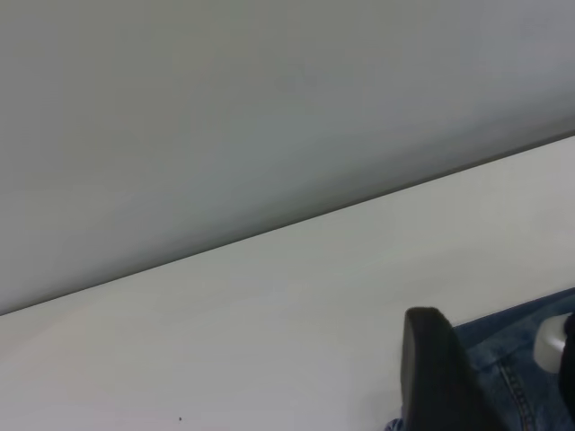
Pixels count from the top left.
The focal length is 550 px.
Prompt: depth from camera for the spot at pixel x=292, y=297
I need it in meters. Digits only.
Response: 0.52

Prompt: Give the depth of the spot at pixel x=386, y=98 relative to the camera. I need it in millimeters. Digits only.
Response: 535

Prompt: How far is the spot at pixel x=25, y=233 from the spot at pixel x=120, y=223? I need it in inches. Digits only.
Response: 3

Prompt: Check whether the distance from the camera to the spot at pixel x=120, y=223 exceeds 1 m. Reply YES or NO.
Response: NO

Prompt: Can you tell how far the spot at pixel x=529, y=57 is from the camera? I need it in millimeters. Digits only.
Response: 548

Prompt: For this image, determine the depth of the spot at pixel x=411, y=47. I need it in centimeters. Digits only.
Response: 50

